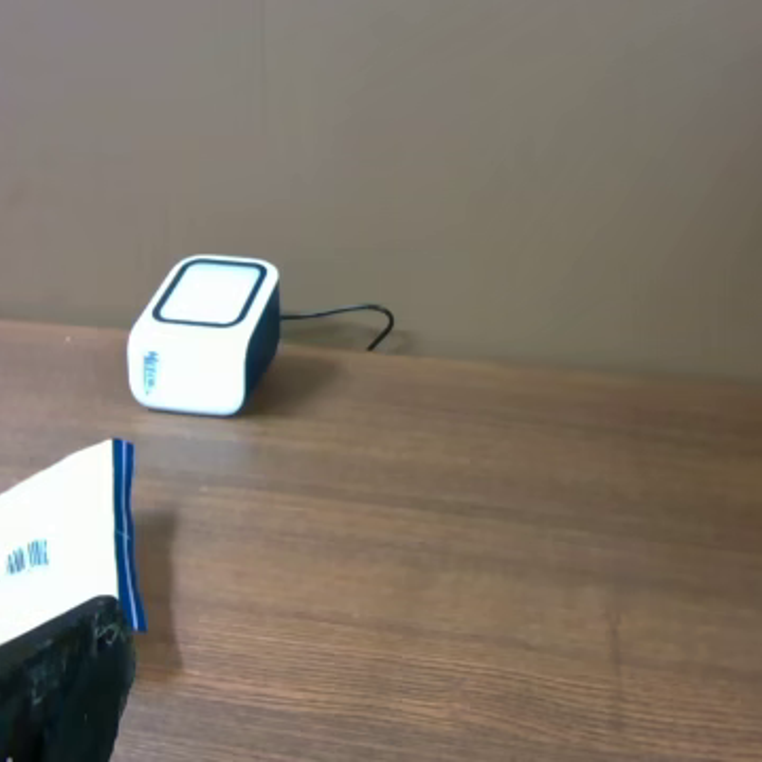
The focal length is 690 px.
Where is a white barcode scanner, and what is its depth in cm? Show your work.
Position in the image: (204, 339)
Edge pixels: (133, 327), (279, 341)
Size in pixels = √((279 − 133)² + (341 − 327)²) = 147 px
True size ≈ 10.6 cm
Distance from the camera = focal length × true size ÷ size in pixels = 690 × 10.6 ÷ 147 = 49.8 cm
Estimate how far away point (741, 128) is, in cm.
53.7
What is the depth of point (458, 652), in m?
0.33
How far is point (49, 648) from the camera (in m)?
0.08
